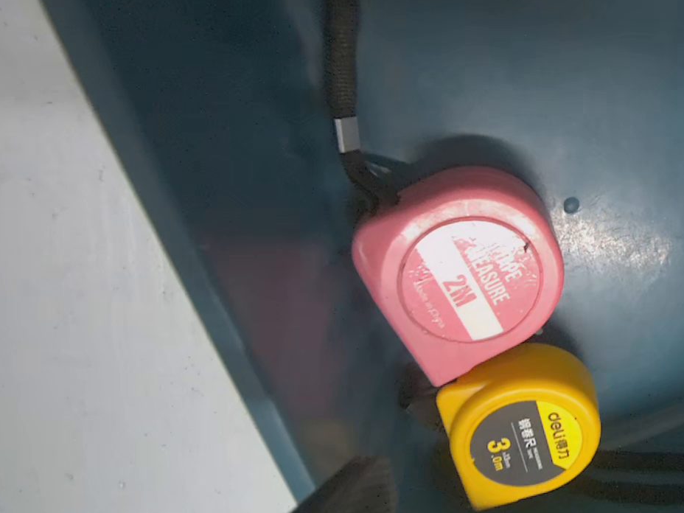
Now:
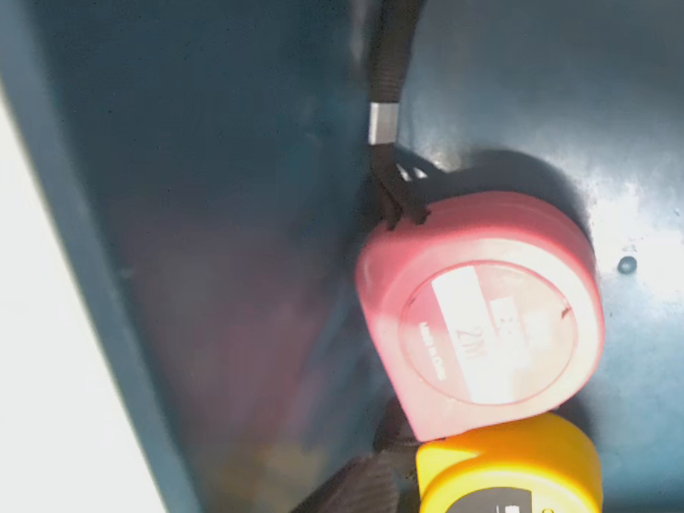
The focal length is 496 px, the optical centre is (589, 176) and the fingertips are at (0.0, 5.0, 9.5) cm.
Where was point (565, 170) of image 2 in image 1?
[503, 139]
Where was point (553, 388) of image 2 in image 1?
[532, 314]
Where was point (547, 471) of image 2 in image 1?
[544, 382]
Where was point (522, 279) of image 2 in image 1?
[487, 228]
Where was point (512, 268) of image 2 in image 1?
[476, 221]
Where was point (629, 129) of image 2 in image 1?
[545, 94]
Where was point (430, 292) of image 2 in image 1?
[416, 256]
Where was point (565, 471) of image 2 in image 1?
[559, 379]
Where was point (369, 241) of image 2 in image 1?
[358, 229]
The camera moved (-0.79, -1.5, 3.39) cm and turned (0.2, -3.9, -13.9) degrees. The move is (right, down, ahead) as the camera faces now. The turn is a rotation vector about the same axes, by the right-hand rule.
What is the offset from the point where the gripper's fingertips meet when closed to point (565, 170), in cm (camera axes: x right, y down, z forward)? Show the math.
Match in image 1: (503, 139)
Lens distortion: small
Corrected for the turn = (503, 139) rotated by (-0.2, 3.9, 13.9) degrees = (548, 126)
Disparity in y = 126 - 170 = -44 px
Pixels from centre = 126 - 176 = -50 px
Depth = (focal length * move down - pixels from centre * move ahead) / disparity = (496 * (-1.5) - (-50) * 3.39) / (-44) = (-744 - (-169.5)) / (-44) = -574.5 / (-44) = 13.1 cm
Right of the camera = (x - centre x) * depth / focal length = (565 - 589) * 13.1 / 496 = -0.6 cm
Down from the camera = (y - centre y) * depth / focal length = (170 - 176) * 13.1 / 496 = -0.2 cm
Offset = (right, down, depth) - fingertips = (-0.6, -0.2, 13.1) - (0.0, 5.0, 9.5) = (-0.6, -5.2, 3.6) cm
Would closing now pinch that exact spot? no
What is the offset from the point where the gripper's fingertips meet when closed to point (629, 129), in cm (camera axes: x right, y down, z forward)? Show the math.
Match in image 1: (545, 94)
Lens distortion: small, but non-square pixels can throw off triangulation
Depth by eye ≈ 13.6 cm
Right of the camera = (x - centre x) * depth / focal length = (629 - 589) * 13.6 / 496 = 1.1 cm
Down from the camera = (y - centre y) * depth / focal length = (129 - 176) * 13.6 / 496 = -1.3 cm
Offset = (right, down, depth) - fingertips = (1.1, -1.3, 13.6) - (0.0, 5.0, 9.5) = (1.1, -6.3, 4.1) cm
Would closing now pinch that exact spot? no
